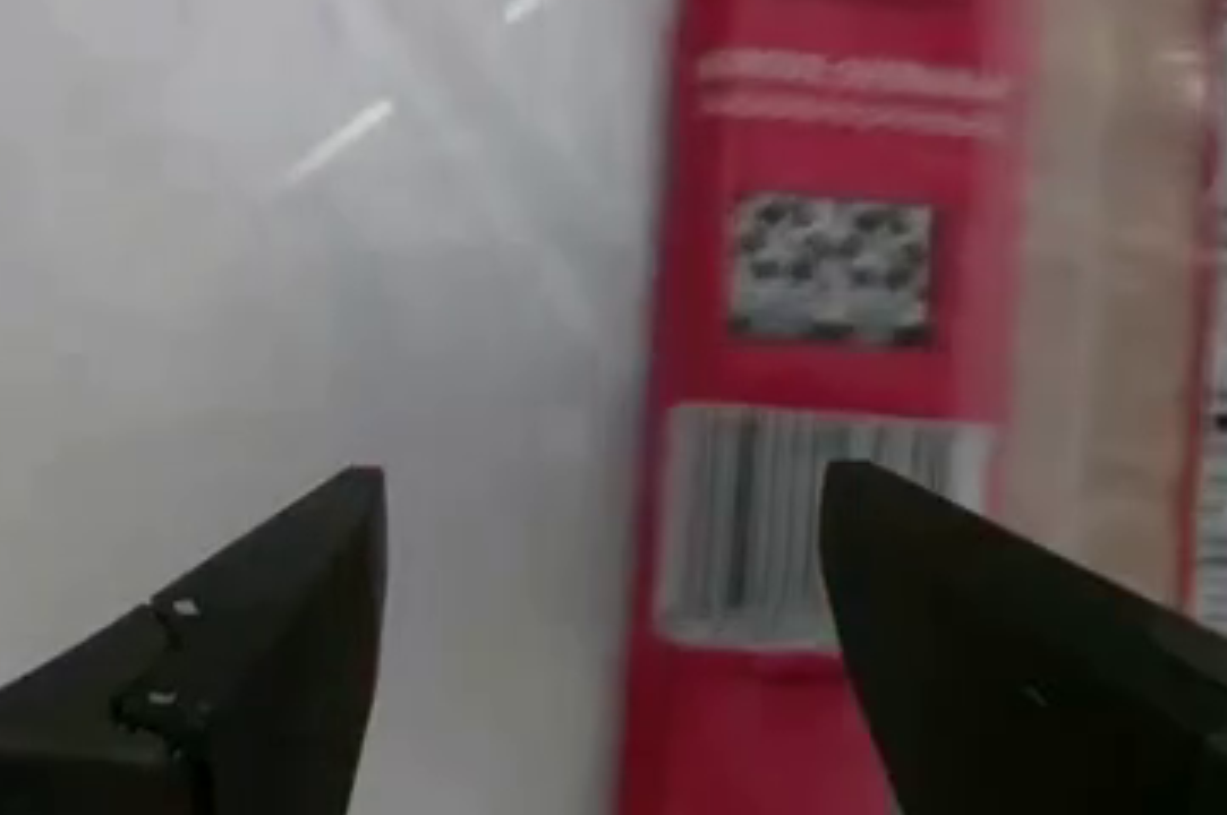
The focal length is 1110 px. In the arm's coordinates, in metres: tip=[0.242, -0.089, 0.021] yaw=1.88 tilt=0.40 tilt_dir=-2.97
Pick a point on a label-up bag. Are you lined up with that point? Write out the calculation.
Label-up bag: pixel (1000, 212)
Spot straight below the gripper: (568, 476)
Gap right in the picture ≈ 0.049 m
Gap up in the picture ≈ 0.032 m
Picture right, in the arm's axes = (cos(yaw), sin(yaw)) = (cos(1.88), sin(1.88)) = (-0.304, 0.953)
Picture up, in the arm's axes = (-sin(yaw), cos(yaw)) = (-0.953, -0.304)
Move = gap right * picture right + gap up * picture up = 0.049 * (-0.304, 0.953) + 0.032 * (-0.953, -0.304) = (-0.045, 0.037) m
New position = tip + move = (0.242, -0.089) + (-0.045, 0.037) = (0.197, -0.052) m
Distance to move = sqrt((-0.045)^2 + 0.037^2) = 0.058 m
Lined up (within 0.02 m)? 0.058 >= 0.02, so no
